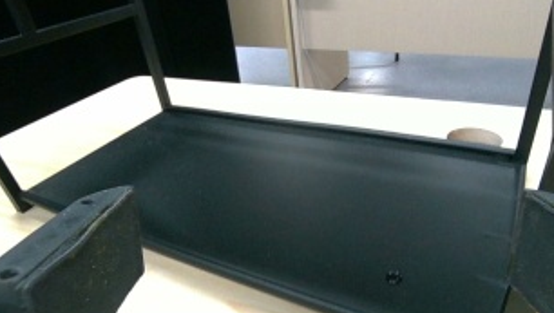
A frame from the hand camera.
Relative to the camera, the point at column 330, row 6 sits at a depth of 155 cm.
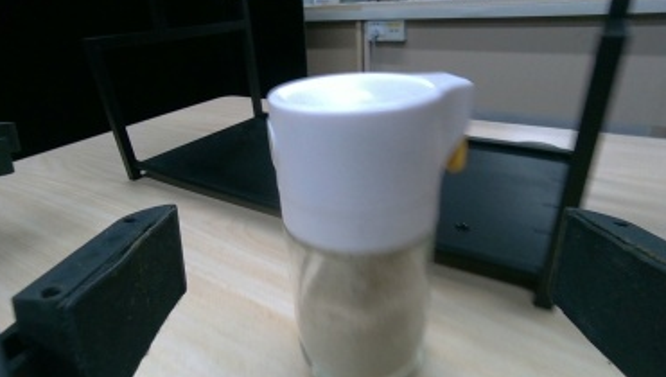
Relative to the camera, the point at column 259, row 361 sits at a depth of 21 cm.
